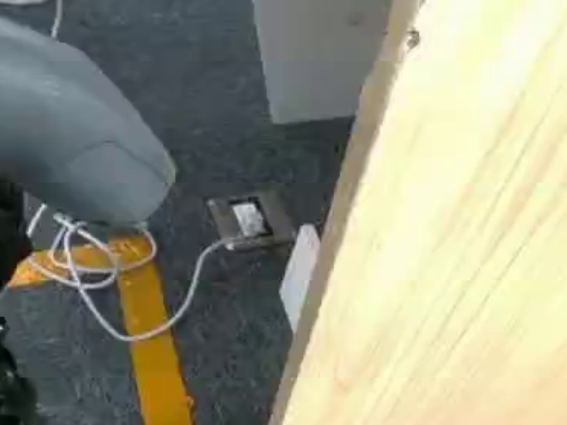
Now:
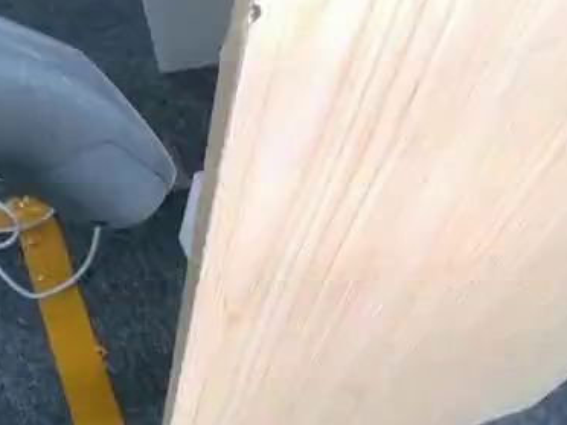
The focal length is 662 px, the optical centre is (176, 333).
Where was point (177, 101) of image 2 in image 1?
[287, 152]
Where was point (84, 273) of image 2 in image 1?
[179, 319]
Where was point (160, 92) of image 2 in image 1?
[270, 142]
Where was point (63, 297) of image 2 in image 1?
[155, 342]
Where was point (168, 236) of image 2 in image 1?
[269, 291]
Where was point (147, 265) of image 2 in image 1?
[244, 317]
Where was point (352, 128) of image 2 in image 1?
[509, 183]
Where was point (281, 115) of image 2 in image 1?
[427, 162]
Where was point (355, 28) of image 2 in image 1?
[531, 64]
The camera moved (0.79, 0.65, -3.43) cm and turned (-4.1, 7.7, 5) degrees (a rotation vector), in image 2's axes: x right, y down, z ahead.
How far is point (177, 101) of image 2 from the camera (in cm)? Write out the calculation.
In image 1: (287, 152)
Lens distortion: small
With the camera's turn undone = (287, 152) rotated by (4.1, -7.7, -5) degrees = (180, 97)
Disparity in y = 97 - 101 = -4 px, too small to triangulate
Depth: about 113.6 cm
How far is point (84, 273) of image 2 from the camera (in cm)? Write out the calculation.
In image 1: (179, 319)
Lens distortion: small
With the camera's turn undone = (179, 319) rotated by (4.1, -7.7, -5) degrees = (86, 275)
Disparity in x = 86 - 84 = 2 px, too small to triangulate
Depth: about 92.2 cm
